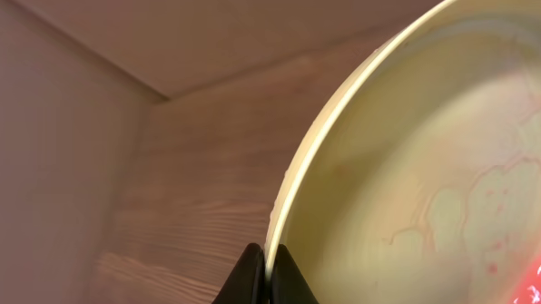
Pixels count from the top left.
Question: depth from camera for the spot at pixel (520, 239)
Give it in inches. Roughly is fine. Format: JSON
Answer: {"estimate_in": 6}

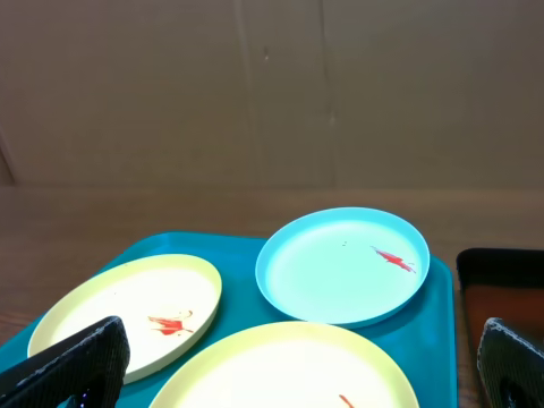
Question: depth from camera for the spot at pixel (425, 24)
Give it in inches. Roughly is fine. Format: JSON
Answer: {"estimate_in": 20}

